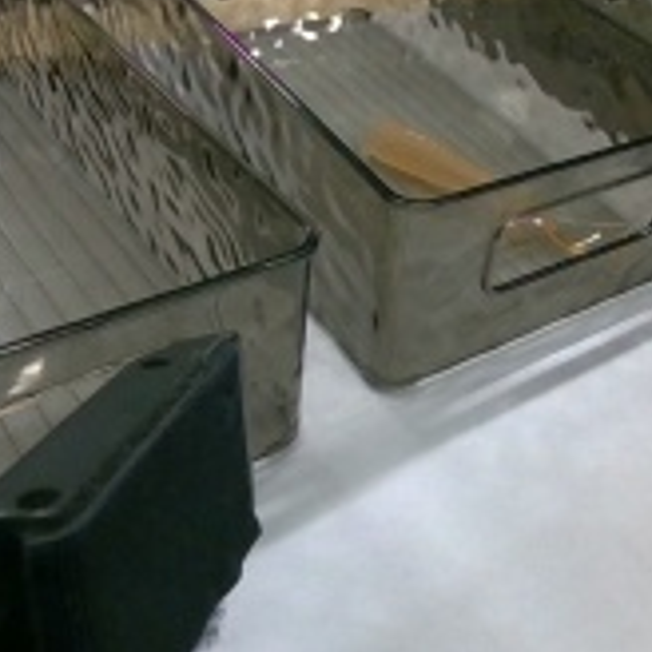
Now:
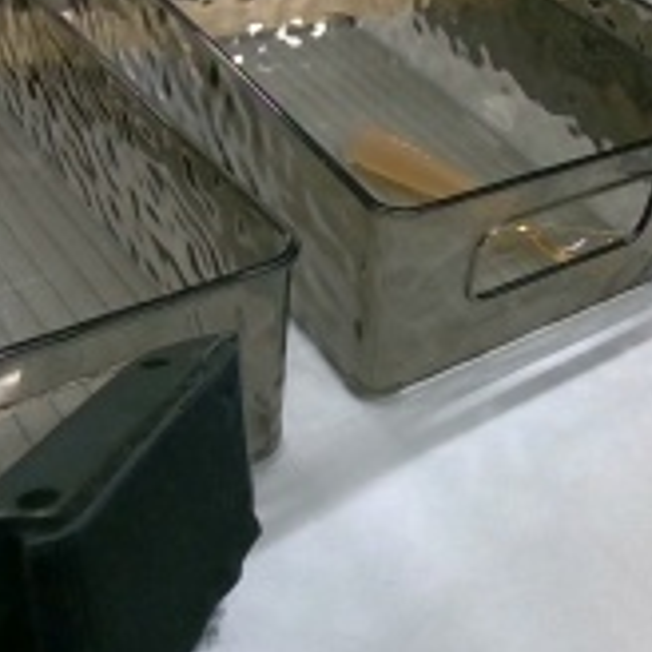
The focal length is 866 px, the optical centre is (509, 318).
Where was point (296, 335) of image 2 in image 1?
[314, 327]
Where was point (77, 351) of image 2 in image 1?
[99, 341]
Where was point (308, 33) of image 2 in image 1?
[324, 28]
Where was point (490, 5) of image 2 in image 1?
[506, 0]
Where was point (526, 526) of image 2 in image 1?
[542, 518]
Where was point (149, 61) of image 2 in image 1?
[168, 55]
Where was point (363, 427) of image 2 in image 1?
[379, 418]
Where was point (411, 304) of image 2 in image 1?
[428, 296]
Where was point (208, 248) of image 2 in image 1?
[228, 240]
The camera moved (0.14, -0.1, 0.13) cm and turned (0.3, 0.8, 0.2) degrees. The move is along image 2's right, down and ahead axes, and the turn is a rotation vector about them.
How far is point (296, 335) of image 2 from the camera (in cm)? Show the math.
Same point in image 1: (314, 327)
Lens distortion: small
Corrected for the turn = (314, 327) rotated by (-0.3, -0.8, -0.2) degrees = (301, 332)
Shift in x = 301 - 296 = 5 px, too small to triangulate
Depth ≈ 29.6 cm
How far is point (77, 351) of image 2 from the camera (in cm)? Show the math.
Same point in image 1: (99, 341)
Lens distortion: small
Corrected for the turn = (99, 341) rotated by (-0.3, -0.8, -0.2) degrees = (84, 347)
Shift in x = 84 - 77 = 7 px, too small to triangulate
Depth ≈ 17.9 cm
